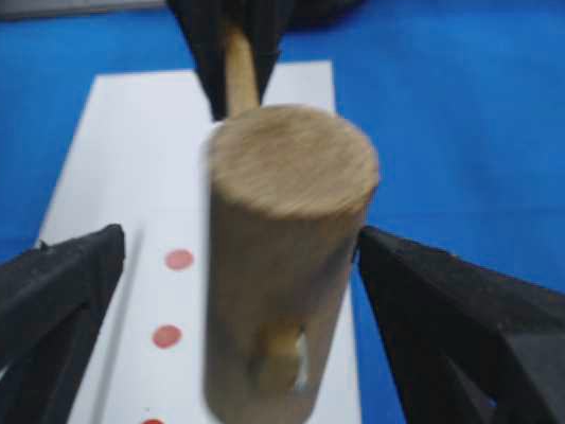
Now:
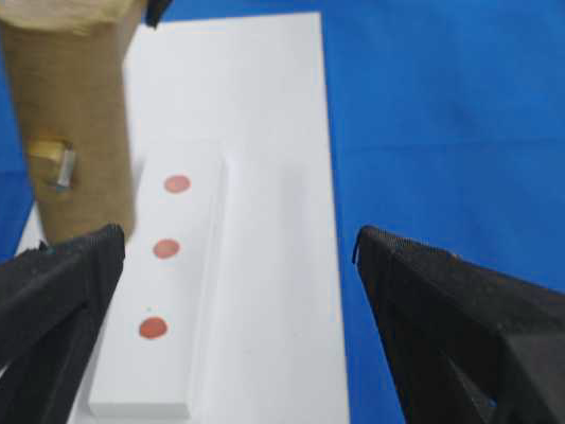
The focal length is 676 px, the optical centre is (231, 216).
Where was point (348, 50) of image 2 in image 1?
[362, 103]
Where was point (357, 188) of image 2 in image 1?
hidden
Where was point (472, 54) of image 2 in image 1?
[495, 108]
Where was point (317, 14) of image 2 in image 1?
[328, 63]
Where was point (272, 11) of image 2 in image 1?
[281, 58]
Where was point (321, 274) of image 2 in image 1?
[338, 365]
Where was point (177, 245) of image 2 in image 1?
[178, 332]
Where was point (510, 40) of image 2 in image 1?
[535, 93]
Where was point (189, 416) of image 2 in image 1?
out of view
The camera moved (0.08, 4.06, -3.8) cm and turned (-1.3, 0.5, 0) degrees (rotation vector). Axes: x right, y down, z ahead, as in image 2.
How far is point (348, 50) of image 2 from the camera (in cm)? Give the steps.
Match in image 1: (362, 103)
Lens distortion: small
With the camera's turn undone = (362, 103) rotated by (1.3, -0.5, 0) degrees = (356, 87)
Disparity in y = 87 - 50 = 37 px
Pixels from centre = 87 - 216 = -129 px
Depth = (focal length * move down - pixels from centre * move ahead) / disparity = (676 * 4.06 - (-129) * (-3.8)) / 37 = (2744.56 - 490.2) / 37 = 2254.36 / 37 = 60.9 cm
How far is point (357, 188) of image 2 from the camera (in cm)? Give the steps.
Match in image 1: hidden, so can't triangulate
Estimated depth: about 48.4 cm
